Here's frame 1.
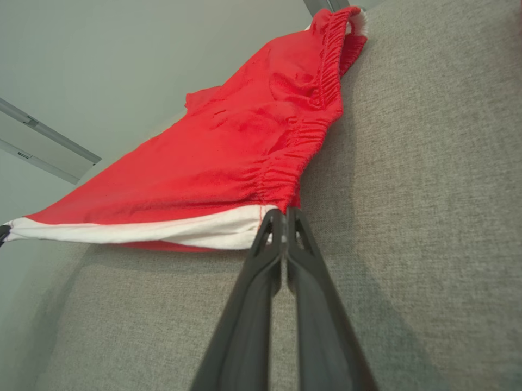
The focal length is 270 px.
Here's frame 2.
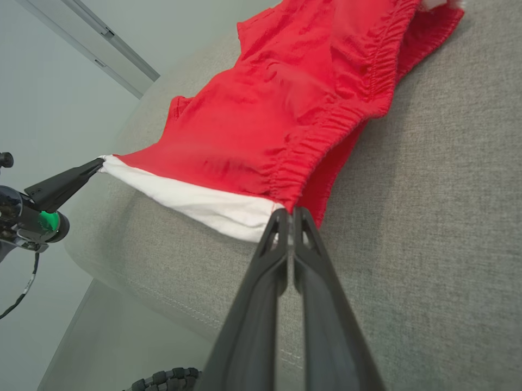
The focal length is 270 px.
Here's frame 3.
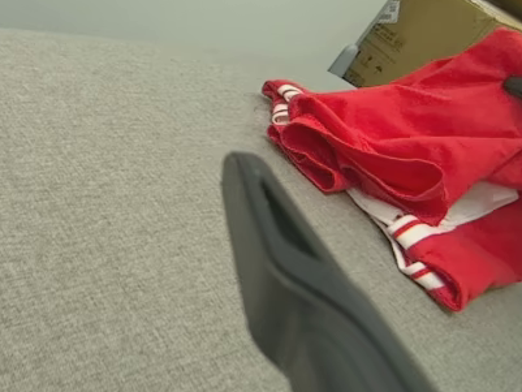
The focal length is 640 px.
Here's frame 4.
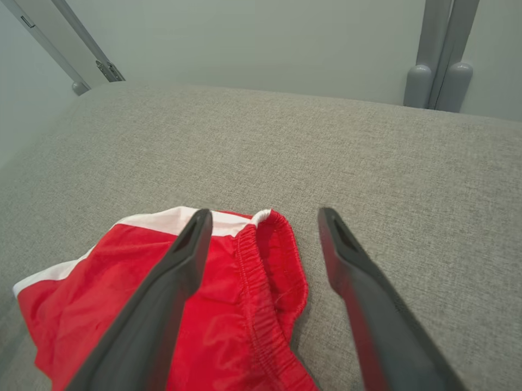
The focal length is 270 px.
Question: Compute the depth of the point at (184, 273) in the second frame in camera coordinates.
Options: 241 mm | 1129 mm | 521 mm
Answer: 241 mm

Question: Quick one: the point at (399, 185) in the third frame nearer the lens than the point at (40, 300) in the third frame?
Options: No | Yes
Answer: No

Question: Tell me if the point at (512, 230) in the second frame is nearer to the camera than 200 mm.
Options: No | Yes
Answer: Yes

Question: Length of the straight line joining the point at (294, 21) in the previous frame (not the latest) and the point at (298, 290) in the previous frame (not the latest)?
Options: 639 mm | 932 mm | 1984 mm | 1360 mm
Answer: 932 mm

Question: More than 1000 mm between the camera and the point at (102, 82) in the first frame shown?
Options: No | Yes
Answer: No

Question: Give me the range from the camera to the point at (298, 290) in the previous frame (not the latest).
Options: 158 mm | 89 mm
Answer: 89 mm

